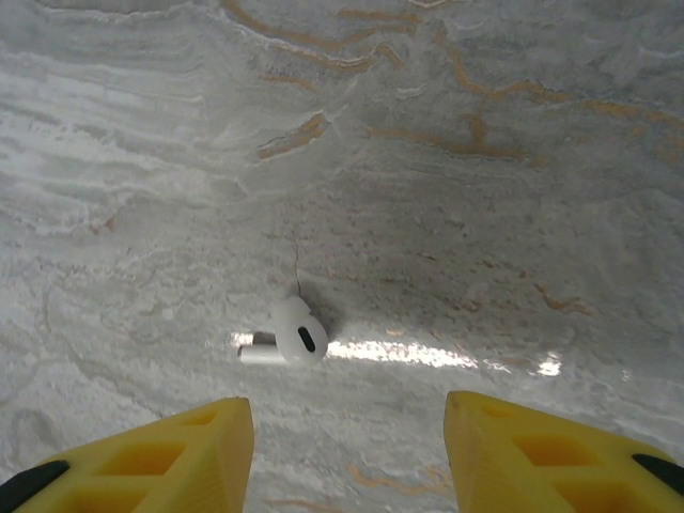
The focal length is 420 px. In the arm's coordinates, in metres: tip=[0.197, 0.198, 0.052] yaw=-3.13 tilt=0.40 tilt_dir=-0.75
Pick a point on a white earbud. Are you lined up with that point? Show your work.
White earbud: at (300, 333)
Going straight down, the gripper lands at: (385, 347)
Gap right in the image ≈ -0.023 m
Gap up in the image ≈ 0.006 m
Image right, in the arm's axes = (cos(yaw), sin(yaw)) = (cos(-3.13), sin(-3.13)) = (-1.000, -0.012)
Image up, in the arm's axes = (-sin(yaw), cos(yaw)) = (0.012, -1.000)
Move = gap right × image right + gap up × image up = -0.023 × (-1.000, -0.012) + 0.006 × (0.012, -1.000) = (0.023, -0.006) m
Goal = tip + move = (0.197, 0.198) + (0.023, -0.006) = (0.220, 0.192) m
Length of the move = √(0.023² + (-0.006)²) = 0.024 m
Lined up (within 0.02 m)? 0.024 ≥ 0.02, so no
